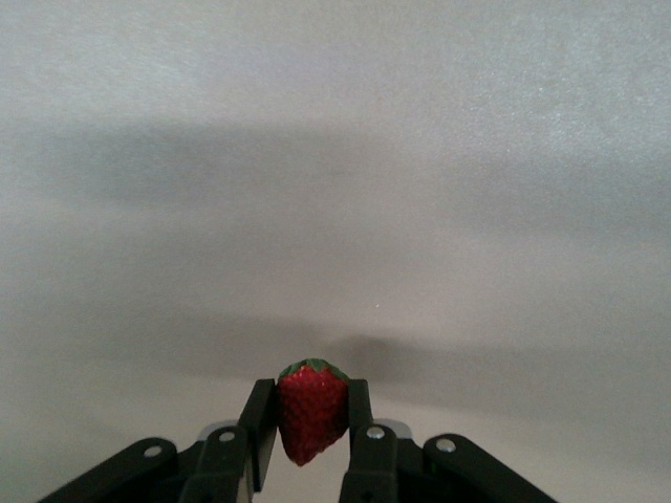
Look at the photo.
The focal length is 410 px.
Question: How far from the camera would you say pixel x=575, y=77 is?
Answer: 5.9 inches.

Question: More than 15 inches between the camera and pixel x=123, y=356?
Answer: No.

Question: Compared with pixel x=559, y=80, is pixel x=330, y=282 closer to the camera?
Answer: No.

Question: Is pixel x=498, y=403 or pixel x=360, y=72 the nearer one?
Answer: Pixel x=360, y=72.

Question: What distance separates pixel x=405, y=427 from the camera?
Answer: 7.8 inches.

Question: How far apart are pixel x=330, y=282 and pixel x=498, y=403 in real space, point to point?
Answer: 4.0 inches.

